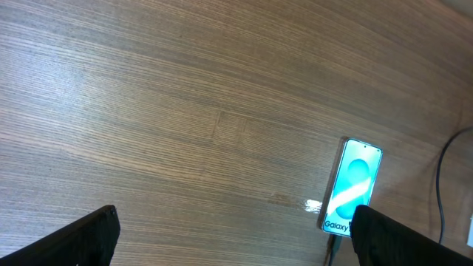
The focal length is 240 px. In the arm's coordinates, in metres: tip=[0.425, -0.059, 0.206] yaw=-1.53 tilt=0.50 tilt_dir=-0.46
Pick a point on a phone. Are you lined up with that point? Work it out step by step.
Phone: pixel (360, 157)
Going straight down, the gripper lands at: (192, 155)
Error right in the picture ≈ 0.253 m
Error up in the picture ≈ -0.008 m
Picture right, in the arm's axes = (cos(yaw), sin(yaw)) = (cos(-1.53), sin(-1.53)) = (0.041, -0.999)
Picture up, in the arm's axes = (-sin(yaw), cos(yaw)) = (0.999, 0.041)
Move = error right × picture right + error up × picture up = 0.253 × (0.041, -0.999) + (-0.008) × (0.999, 0.041) = (0.002, -0.253) m
Goal = tip + move = (0.425, -0.059) + (0.002, -0.253) = (0.427, -0.312) m
Length of the move = √(0.002² + (-0.253)²) = 0.253 m
Lined up (within 0.02 m)? 0.253 ≥ 0.02, so no
